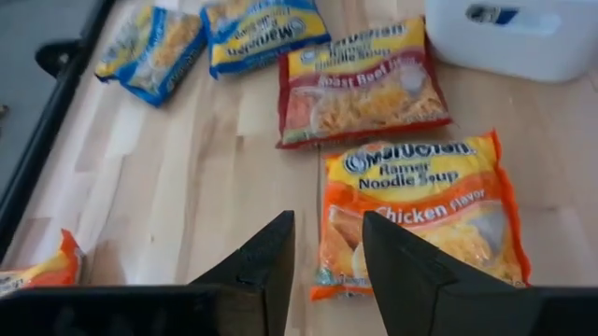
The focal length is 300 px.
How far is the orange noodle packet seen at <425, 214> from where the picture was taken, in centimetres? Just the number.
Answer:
19.6
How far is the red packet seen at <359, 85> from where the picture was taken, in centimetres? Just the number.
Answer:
25.3
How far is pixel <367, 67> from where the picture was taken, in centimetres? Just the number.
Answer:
25.8
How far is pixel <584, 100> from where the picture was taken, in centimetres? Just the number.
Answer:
22.7
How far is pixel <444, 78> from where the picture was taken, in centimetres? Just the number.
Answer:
26.8
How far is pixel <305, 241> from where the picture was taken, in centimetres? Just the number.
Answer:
24.2
